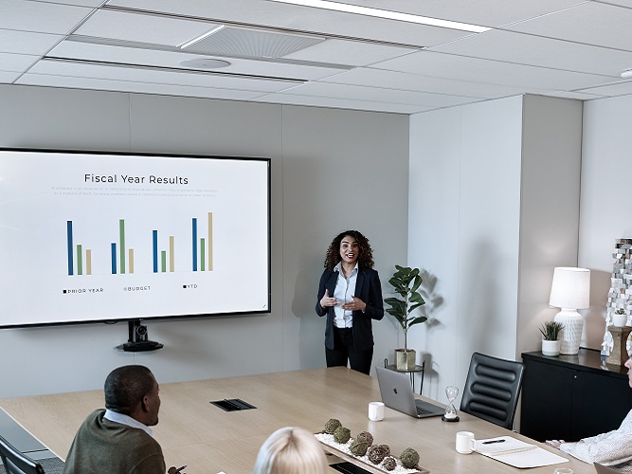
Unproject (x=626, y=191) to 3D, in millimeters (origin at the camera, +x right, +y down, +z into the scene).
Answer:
(2282, -337, 5506)

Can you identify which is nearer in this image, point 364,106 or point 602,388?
point 602,388

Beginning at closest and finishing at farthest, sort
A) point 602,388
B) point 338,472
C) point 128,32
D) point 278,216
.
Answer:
point 338,472 → point 128,32 → point 602,388 → point 278,216

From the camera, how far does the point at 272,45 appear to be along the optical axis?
3996 millimetres

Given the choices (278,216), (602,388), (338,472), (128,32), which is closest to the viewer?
(338,472)

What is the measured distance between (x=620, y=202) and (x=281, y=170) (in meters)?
2.65

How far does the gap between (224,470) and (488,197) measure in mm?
3604

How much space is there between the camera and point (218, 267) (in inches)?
233

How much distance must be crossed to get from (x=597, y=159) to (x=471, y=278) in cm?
133

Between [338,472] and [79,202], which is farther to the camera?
[79,202]

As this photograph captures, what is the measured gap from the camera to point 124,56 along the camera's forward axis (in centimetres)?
428

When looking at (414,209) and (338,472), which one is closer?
(338,472)

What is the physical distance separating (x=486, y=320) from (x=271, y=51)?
2927 mm

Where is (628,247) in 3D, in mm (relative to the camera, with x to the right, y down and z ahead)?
(2245, 78, 5385)

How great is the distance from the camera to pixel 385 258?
22.2 ft

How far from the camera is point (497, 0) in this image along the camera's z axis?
306cm

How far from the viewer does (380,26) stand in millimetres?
3519

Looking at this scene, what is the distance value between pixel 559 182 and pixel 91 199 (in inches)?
138

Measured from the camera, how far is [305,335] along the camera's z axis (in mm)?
6461

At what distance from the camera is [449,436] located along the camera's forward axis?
346 centimetres

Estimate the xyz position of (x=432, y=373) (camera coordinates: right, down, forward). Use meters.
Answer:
(1.02, 1.20, 6.55)

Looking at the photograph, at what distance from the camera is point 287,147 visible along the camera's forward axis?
6.28 metres

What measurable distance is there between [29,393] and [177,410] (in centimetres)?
198
